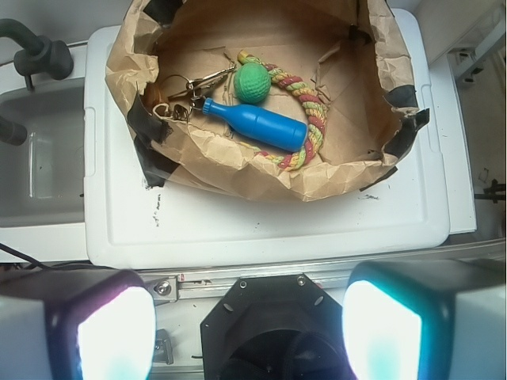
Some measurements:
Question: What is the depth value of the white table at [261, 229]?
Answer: 28.8 cm

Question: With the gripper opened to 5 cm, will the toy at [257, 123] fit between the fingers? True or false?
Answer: True

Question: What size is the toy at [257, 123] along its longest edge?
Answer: 11.1 cm

